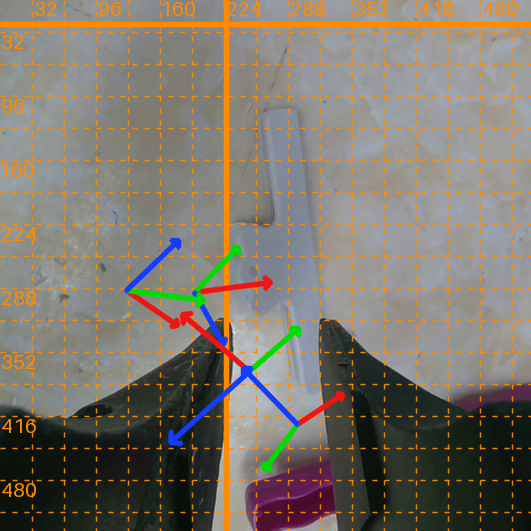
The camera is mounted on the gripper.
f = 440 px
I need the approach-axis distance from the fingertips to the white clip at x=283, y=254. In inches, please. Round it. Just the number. 3
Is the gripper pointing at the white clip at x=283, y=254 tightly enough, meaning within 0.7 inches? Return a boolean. false
